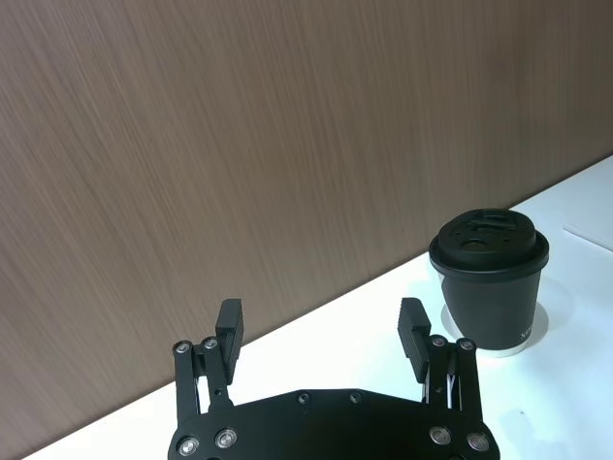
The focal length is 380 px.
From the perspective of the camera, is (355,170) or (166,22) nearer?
(166,22)

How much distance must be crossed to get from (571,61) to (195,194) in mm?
529

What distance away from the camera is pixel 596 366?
29.3 cm

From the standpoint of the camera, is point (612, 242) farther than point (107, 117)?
Yes

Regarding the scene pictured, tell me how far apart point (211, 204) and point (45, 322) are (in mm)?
182

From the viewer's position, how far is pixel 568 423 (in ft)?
0.85

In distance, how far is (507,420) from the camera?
272mm

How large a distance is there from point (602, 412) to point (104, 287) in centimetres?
41.0

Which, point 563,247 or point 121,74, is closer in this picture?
point 121,74

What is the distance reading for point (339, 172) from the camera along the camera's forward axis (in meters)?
0.42

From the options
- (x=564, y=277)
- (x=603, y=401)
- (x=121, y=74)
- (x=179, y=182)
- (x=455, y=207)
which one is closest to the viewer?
(x=603, y=401)

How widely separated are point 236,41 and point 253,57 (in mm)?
20

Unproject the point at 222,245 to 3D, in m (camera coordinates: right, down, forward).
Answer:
(-0.085, 0.015, 0.387)

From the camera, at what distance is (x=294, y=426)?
11.5cm

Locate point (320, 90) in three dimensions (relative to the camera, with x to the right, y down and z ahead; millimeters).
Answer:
(14, -139, 383)

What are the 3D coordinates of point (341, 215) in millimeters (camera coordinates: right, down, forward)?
(40, -16, 436)

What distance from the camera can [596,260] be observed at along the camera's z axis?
402mm

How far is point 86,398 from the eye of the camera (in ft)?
1.23

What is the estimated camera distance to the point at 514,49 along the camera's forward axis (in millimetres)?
469

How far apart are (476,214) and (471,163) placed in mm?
193

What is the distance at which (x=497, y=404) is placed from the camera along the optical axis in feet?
0.93

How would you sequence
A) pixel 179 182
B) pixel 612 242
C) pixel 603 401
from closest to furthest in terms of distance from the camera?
pixel 603 401, pixel 179 182, pixel 612 242

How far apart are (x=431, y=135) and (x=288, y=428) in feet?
1.35
